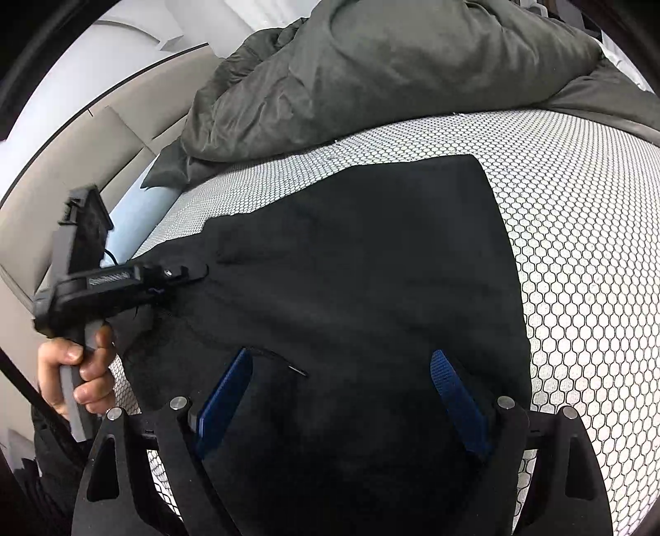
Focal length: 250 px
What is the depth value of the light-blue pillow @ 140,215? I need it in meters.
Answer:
0.629 m
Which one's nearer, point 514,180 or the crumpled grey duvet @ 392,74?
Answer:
point 514,180
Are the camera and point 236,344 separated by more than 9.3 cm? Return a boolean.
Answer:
true
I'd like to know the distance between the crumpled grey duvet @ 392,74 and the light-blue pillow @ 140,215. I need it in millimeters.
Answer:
827 mm
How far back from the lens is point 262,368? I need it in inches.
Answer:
6.1 in
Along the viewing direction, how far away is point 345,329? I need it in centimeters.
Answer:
15.7 cm
